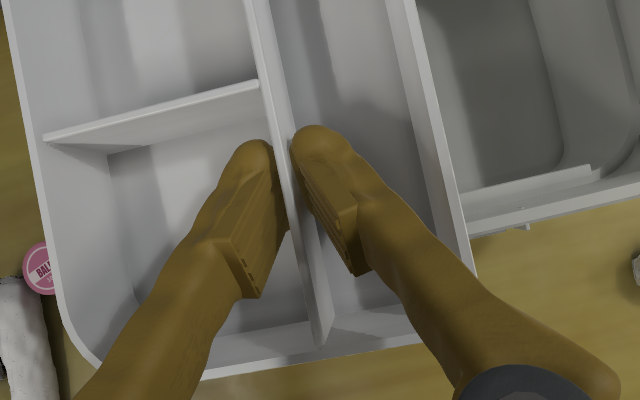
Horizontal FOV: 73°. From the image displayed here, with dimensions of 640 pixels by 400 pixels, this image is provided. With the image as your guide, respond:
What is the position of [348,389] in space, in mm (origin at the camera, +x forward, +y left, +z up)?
(301, -20, -133)

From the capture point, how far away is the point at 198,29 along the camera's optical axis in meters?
0.153

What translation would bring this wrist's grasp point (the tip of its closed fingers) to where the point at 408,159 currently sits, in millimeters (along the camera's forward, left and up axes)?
(8, -38, 4)

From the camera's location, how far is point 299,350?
0.377 feet

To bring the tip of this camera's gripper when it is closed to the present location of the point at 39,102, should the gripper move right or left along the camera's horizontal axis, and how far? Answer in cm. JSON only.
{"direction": "left", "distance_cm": 7.5}

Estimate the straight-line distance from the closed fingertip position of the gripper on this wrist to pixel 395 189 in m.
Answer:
0.035

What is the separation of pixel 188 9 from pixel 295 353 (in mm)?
123

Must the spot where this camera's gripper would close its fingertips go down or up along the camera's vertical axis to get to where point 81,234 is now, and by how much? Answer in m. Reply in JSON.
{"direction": "down", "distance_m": 0.020}

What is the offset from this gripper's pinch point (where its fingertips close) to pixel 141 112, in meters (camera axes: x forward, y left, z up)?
(-0.014, 0.042, 0.016)

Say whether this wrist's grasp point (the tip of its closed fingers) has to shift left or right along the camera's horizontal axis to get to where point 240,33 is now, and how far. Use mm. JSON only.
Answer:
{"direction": "left", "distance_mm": 20}

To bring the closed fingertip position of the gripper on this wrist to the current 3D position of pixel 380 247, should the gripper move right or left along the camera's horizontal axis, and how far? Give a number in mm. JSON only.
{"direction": "right", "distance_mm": 21}

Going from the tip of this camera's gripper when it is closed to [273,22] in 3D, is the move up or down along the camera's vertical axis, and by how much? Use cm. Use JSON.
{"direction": "up", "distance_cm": 5.3}

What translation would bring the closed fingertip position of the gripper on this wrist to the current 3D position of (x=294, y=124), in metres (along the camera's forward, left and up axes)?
(0.011, 0.000, 0.016)

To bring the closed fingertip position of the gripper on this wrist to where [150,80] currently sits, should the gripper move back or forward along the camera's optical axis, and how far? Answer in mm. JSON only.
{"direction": "forward", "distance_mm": 20}

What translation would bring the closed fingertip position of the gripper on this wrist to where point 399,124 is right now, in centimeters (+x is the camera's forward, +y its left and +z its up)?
(0.8, -3.5, 1.6)

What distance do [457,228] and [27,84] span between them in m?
0.128

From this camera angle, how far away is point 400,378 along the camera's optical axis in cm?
29.7

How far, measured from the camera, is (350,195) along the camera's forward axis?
0.326 feet

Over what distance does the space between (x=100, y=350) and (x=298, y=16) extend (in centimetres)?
12.3

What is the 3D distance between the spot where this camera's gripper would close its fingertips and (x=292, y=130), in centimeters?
1.4
